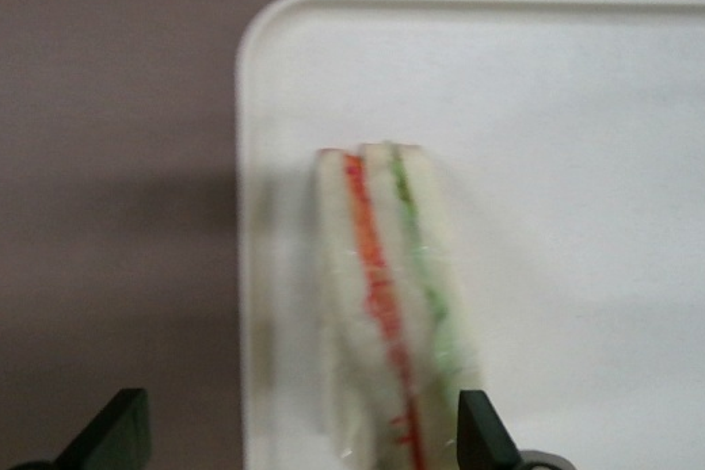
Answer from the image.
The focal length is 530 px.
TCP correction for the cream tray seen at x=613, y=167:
Right: 13 centimeters; up: 7 centimeters.
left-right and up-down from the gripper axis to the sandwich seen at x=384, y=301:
Right: 3 centimeters; up: 2 centimeters.
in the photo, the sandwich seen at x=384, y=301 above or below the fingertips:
Above.
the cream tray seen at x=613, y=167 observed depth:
24 centimeters.
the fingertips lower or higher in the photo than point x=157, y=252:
Lower.
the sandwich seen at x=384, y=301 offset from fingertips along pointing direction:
4 centimeters.
